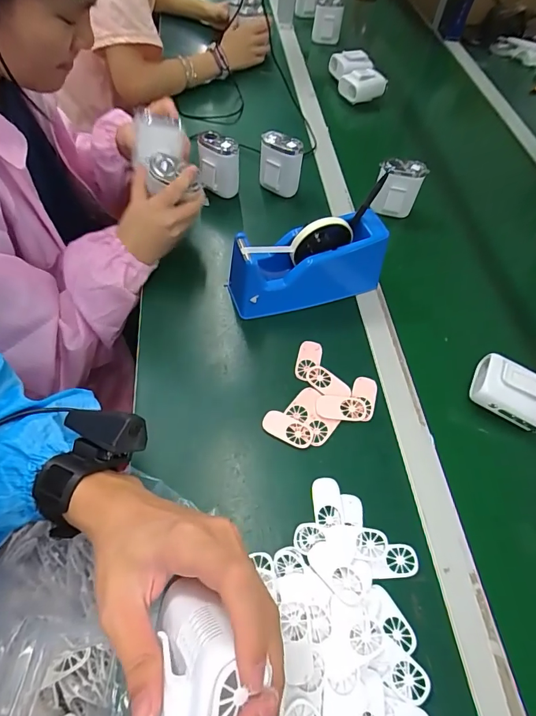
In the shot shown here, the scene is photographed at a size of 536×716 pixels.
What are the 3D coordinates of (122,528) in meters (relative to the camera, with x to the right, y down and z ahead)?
(-0.092, 0.108, 0.260)

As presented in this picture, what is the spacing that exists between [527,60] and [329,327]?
42.44 inches

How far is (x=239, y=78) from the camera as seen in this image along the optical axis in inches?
35.09

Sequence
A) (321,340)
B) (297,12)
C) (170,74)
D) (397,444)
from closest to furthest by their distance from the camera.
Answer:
(397,444) < (321,340) < (170,74) < (297,12)

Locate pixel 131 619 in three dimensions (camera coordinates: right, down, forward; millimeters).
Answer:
(-74, 142, 223)

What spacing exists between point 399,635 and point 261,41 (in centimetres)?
111.3

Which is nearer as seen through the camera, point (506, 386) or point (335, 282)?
point (506, 386)

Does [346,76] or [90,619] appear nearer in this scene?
[90,619]

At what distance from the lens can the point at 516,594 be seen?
45.1 centimetres

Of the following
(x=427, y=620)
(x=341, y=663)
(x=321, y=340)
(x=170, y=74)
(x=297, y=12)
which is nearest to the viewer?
(x=341, y=663)

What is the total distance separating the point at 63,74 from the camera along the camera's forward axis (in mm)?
468

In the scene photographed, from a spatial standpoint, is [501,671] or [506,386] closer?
[501,671]

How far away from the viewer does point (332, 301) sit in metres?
0.570

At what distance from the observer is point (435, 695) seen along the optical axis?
344mm

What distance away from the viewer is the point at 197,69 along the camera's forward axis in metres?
0.881

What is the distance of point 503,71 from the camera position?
107.4cm

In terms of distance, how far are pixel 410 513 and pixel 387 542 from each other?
4.4cm

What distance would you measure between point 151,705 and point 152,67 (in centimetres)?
99.3

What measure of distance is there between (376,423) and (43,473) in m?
0.342

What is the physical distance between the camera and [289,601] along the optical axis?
1.176ft

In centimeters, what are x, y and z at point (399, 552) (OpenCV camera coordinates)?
(12.9, 19.1, 40.3)

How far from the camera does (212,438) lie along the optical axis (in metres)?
0.455

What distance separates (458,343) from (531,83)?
911 millimetres
